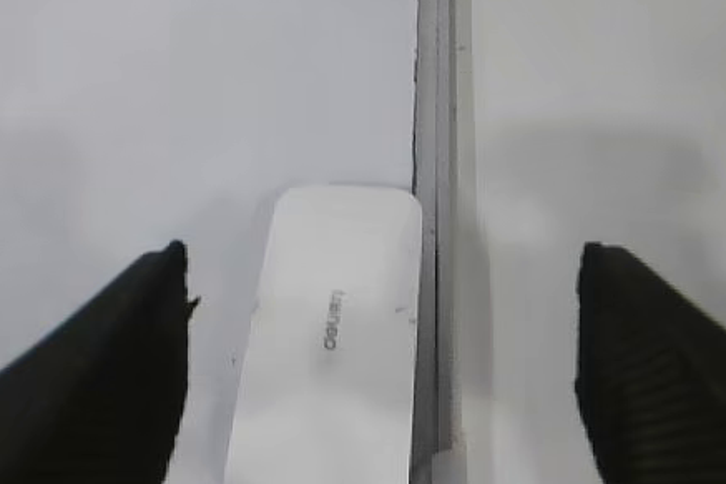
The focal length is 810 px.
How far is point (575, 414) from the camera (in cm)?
32.2
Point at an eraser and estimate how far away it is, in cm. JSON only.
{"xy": [326, 360], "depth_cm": 29.4}
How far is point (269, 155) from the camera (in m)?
0.396
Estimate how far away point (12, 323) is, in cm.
34.4
